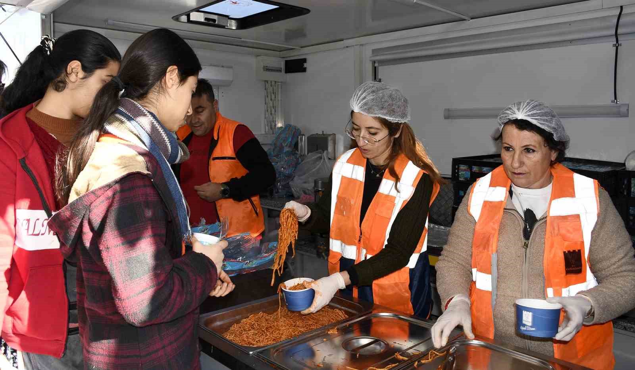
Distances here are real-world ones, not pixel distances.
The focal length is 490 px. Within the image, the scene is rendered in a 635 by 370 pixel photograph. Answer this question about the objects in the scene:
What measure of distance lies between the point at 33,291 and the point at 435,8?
3.36 metres

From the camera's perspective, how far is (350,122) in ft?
10.4

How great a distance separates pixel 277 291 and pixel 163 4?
255cm

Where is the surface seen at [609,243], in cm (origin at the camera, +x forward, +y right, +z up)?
(203, 122, -24)

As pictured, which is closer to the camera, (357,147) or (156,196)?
(156,196)

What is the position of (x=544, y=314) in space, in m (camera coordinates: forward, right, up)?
(1.58, 0.74, -0.42)

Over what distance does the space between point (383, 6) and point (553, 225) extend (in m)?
2.48

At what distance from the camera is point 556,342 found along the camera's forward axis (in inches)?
80.0

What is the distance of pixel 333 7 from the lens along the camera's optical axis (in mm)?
3922

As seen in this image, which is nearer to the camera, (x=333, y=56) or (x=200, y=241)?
(x=200, y=241)

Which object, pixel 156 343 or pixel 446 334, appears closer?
pixel 156 343

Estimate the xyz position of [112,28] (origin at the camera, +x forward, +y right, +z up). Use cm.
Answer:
(482, -202, 155)

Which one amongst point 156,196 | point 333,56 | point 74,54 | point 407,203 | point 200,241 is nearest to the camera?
point 156,196

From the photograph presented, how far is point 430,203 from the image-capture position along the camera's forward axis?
2604 millimetres

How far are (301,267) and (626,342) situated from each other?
2.63 metres

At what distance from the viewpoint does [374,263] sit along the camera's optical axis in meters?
2.41

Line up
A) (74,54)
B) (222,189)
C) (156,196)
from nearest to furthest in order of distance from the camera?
(156,196) < (74,54) < (222,189)

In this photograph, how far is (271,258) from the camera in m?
3.02

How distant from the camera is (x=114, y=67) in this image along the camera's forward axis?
2211 mm

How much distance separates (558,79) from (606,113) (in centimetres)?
47

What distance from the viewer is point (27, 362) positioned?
202 cm

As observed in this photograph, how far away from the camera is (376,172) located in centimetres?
275

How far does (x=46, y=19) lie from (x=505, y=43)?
3670 millimetres
